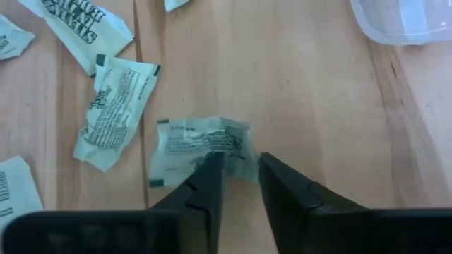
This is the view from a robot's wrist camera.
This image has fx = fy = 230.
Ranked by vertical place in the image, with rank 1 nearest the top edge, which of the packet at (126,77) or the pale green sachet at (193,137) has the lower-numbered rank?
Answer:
the packet
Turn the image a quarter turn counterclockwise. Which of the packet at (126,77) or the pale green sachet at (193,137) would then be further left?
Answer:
the packet
